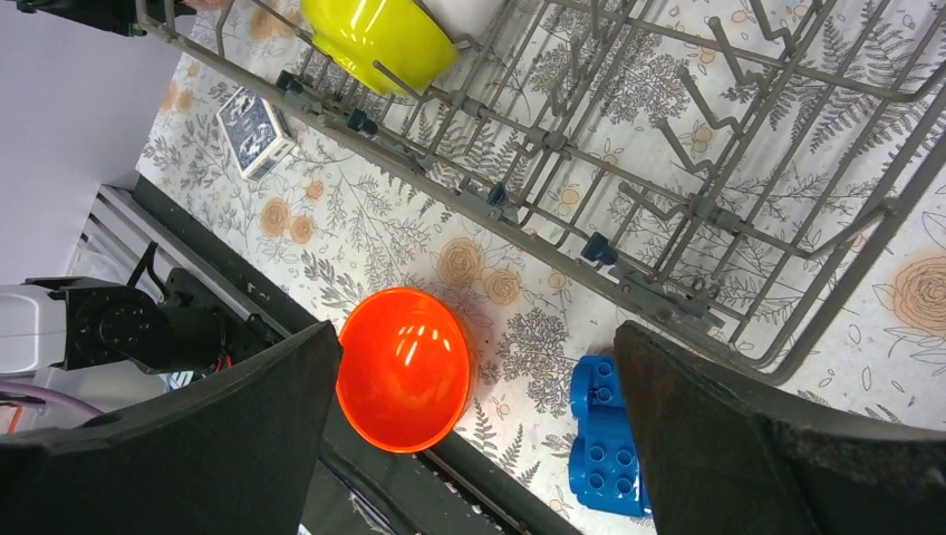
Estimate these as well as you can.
So is the orange bowl @ (408, 359) left of the fingers, or right of them? Use a full sentence.
=> With respect to the fingers, the orange bowl @ (408, 359) is located on the left.
How far must the jaws travel forward to reach the level of the orange bowl @ (408, 359)? Use a full sentence.
=> Measured along the approach axis, the fingertips are short of the orange bowl @ (408, 359) by 0.099 m.
